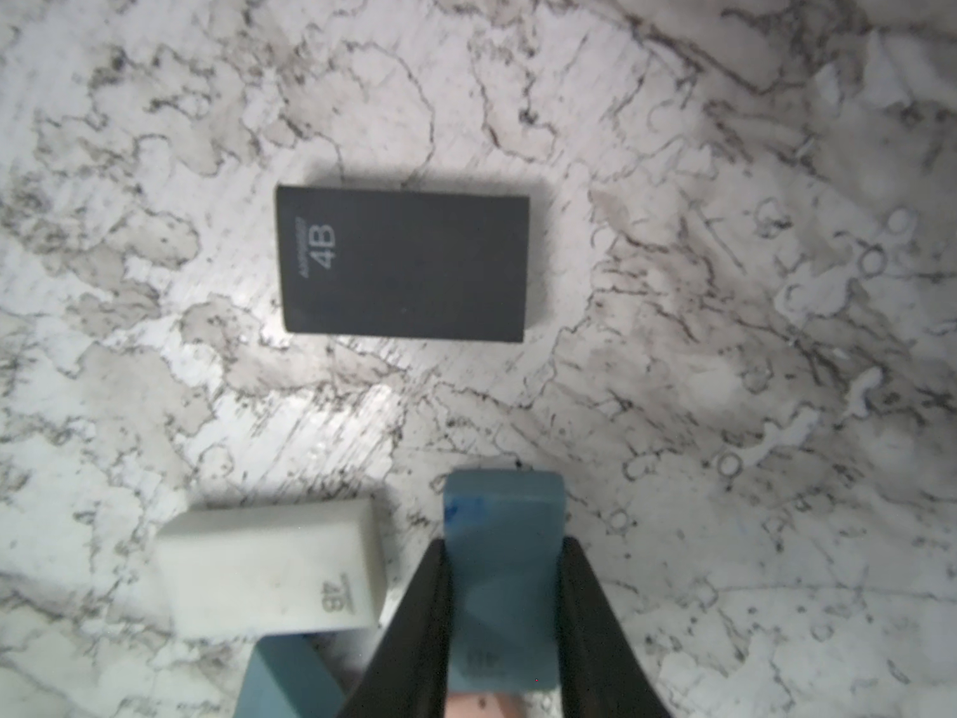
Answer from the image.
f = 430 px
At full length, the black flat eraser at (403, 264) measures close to 4.6 centimeters.
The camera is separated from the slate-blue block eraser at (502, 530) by 8.5 centimeters.
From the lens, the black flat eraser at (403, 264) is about 8.0 centimeters away.
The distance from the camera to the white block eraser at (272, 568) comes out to 9.4 centimeters.
